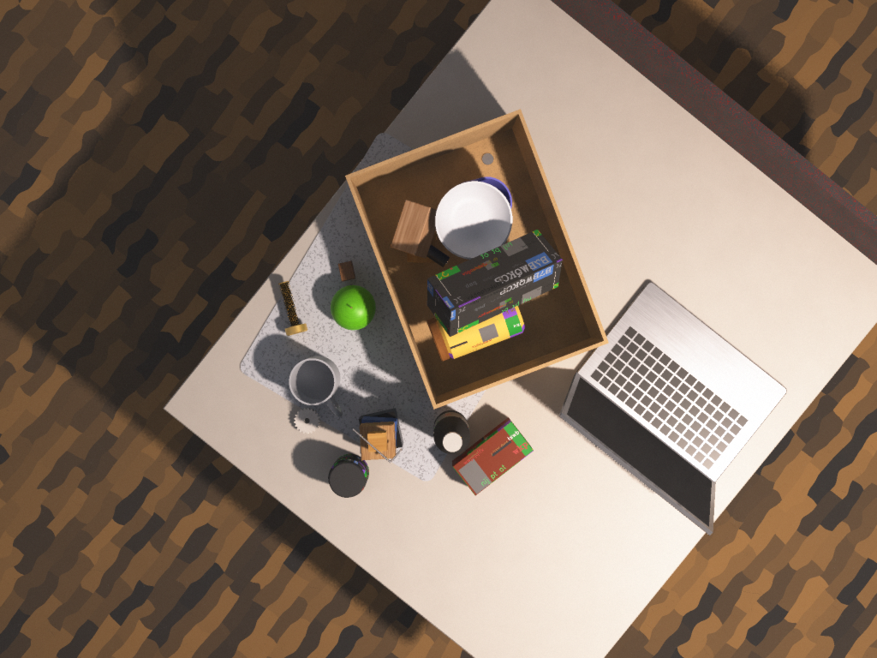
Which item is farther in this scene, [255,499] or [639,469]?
[255,499]

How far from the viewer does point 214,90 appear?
275.0 centimetres

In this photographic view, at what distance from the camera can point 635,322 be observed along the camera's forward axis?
2.129 metres

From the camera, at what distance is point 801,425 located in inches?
108.91

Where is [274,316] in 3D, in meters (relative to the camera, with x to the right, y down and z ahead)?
(-0.286, -0.022, 2.138)

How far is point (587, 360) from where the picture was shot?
2.130 metres

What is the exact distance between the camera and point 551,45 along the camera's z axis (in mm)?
2130

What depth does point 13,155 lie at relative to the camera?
108.37 inches

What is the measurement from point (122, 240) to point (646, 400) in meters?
1.282

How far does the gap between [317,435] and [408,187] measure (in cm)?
46.1

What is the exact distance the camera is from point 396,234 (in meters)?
2.005

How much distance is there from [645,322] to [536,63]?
1.597 feet

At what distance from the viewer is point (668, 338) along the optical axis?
2.129m

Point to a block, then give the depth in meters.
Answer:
(375,427), 1.968 meters

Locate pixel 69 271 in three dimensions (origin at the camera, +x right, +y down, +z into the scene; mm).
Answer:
(-828, -130, 2758)

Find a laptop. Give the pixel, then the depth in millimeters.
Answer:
(670,401), 2131 millimeters

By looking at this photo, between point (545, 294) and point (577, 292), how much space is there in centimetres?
7.4

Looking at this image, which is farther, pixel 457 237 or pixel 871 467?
pixel 871 467
